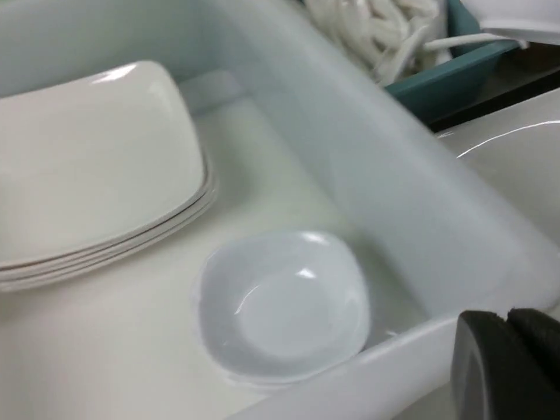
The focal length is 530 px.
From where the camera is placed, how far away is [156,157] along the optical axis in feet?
1.647

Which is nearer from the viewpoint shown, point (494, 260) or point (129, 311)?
point (494, 260)

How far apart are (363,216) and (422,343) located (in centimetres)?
19.3

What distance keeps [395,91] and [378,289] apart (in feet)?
0.569

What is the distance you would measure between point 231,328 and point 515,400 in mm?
317

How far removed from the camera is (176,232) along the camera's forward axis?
494 mm

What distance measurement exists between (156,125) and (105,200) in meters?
0.100

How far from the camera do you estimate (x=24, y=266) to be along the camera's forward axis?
42.2 centimetres

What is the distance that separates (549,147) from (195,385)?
1.272ft

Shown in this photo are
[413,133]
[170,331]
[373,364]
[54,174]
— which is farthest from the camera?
[54,174]

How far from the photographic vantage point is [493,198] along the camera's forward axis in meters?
0.302

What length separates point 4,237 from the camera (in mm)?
453

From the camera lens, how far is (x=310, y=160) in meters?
0.510

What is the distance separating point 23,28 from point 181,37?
0.530 ft

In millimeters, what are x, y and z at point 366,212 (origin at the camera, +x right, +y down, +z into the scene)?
(72, 2, 437)

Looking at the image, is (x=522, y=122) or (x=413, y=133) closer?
(x=413, y=133)

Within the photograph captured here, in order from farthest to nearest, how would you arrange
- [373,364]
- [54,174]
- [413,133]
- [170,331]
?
[54,174], [170,331], [413,133], [373,364]

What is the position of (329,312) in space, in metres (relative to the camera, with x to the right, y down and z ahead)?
(0.037, 0.076, 0.385)

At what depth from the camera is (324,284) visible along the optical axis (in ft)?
1.311

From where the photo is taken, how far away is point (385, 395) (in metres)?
0.249

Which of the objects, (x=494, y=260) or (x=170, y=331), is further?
(x=170, y=331)

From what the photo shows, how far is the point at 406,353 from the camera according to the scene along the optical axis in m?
0.259

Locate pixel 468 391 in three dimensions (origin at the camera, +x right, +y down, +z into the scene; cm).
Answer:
(3.8, 3.6, 10.5)
